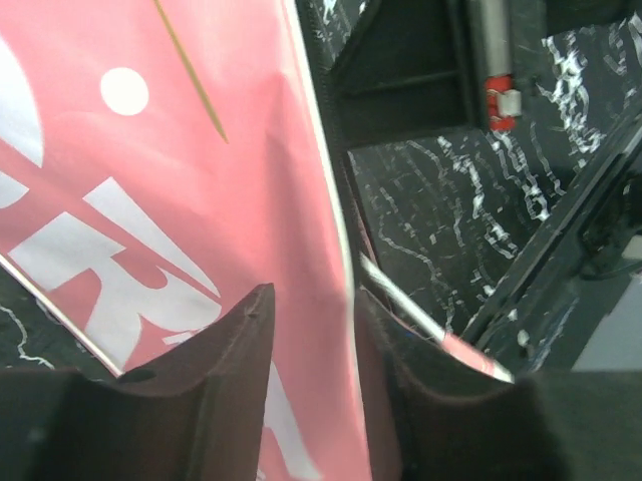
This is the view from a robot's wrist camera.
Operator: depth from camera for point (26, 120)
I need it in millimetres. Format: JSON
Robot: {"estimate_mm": 213}
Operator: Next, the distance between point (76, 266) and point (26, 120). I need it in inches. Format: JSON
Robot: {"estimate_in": 3.1}
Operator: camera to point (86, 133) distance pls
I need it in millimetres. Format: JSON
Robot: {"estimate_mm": 215}
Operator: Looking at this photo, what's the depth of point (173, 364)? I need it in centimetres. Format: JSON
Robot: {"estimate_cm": 8.1}
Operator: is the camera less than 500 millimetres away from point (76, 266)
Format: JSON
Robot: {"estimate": true}
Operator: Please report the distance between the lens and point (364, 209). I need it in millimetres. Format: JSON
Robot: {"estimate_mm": 340}
